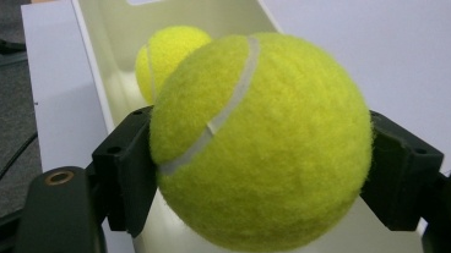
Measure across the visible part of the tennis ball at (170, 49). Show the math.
True size ≈ 5.3 cm
Edge pixels: (138, 84), (191, 27)
Size in pixels = √((191 − 138)² + (84 − 27)²) = 78 px
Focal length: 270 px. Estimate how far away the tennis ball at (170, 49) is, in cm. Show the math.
Depth = focal length × true size / size in pixels = 270 × 5.3 / 78 = 18.3 cm
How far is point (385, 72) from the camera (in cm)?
26.1
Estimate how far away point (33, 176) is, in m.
0.860
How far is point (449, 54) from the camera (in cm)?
28.3
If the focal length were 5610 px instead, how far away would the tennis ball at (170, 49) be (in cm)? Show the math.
Depth = focal length × true size / size in pixels = 5610 × 5.3 / 78 = 381.2 cm
